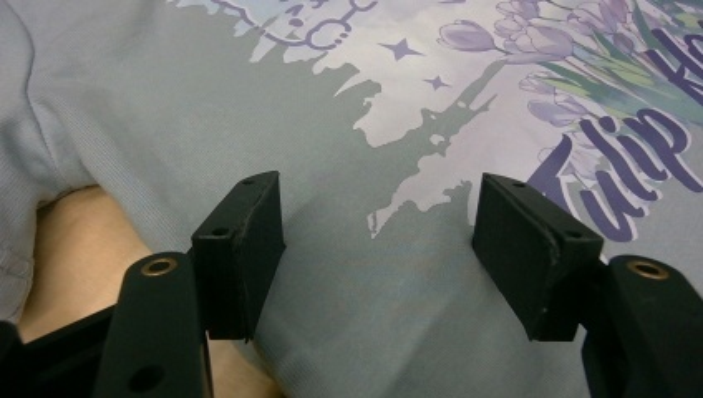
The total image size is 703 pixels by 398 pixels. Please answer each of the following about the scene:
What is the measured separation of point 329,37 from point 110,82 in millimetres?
106

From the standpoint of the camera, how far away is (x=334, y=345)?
0.329 feet

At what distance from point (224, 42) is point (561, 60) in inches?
6.80

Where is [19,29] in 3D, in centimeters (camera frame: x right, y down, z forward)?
(-15.8, -8.1, 17.0)

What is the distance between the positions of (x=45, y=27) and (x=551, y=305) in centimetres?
24.2

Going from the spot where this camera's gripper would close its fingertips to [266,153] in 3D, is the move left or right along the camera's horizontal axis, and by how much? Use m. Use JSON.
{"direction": "left", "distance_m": 0.045}

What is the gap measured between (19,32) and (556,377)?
258 millimetres

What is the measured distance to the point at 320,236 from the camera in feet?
0.406

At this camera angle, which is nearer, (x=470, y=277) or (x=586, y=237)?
(x=586, y=237)

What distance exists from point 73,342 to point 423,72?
166 millimetres

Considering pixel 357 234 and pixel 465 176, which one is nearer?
pixel 357 234

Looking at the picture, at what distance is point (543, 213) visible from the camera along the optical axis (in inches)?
3.23

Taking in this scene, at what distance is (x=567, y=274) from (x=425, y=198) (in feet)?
0.220

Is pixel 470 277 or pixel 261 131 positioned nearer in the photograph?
pixel 470 277

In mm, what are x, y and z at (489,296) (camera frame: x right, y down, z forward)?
(43, 30, 112)

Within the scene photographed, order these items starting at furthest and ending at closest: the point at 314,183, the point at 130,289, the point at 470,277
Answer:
the point at 314,183 → the point at 470,277 → the point at 130,289

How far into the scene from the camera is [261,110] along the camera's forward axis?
0.531 ft

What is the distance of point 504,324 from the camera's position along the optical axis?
0.106m

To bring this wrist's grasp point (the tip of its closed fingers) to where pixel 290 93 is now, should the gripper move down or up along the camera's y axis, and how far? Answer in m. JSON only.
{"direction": "up", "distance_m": 0.051}

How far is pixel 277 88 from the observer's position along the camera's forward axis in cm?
16.8

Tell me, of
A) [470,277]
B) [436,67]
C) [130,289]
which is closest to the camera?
[130,289]

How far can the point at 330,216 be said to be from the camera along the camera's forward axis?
0.129 metres

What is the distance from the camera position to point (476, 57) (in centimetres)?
18.3

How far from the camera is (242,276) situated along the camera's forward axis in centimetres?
7.4

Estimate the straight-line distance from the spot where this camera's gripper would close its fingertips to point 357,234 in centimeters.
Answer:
1.8

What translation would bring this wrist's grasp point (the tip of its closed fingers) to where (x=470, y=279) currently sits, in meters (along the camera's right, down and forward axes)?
(0.028, 0.024, 0.003)

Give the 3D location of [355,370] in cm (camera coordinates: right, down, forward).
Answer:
(0.1, 4.6, 9.7)
